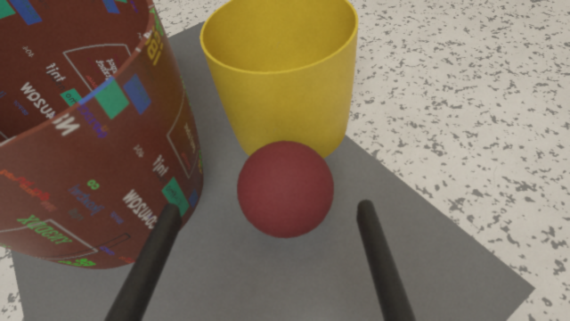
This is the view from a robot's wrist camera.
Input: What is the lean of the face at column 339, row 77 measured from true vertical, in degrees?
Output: 0 deg.
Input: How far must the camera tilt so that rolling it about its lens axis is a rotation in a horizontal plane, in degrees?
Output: 38 deg.
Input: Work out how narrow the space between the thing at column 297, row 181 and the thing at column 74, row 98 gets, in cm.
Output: 3 cm.
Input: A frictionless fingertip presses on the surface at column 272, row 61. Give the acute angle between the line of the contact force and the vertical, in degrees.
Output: 87 deg.
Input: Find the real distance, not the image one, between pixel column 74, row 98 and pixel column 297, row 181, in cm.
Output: 18 cm.
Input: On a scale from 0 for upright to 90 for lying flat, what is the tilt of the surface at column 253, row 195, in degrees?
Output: 40 deg.
